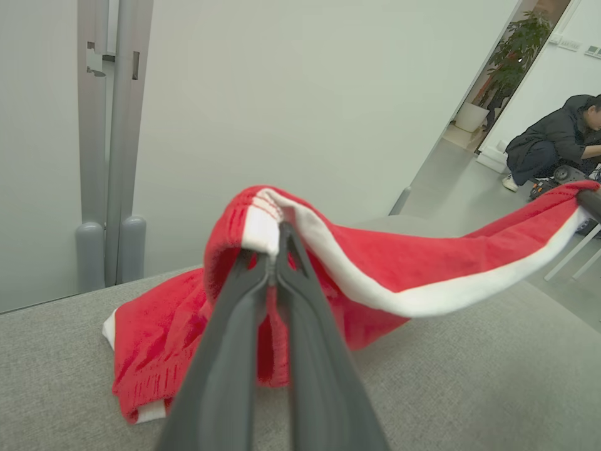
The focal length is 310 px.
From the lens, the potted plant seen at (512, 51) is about 365.1 centimetres away.
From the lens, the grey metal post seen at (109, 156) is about 41.1 centimetres away.
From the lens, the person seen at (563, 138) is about 257.8 centimetres away.
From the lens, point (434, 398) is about 25.5 centimetres away.
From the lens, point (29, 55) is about 28.5 centimetres away.
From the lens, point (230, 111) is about 49.5 centimetres away.
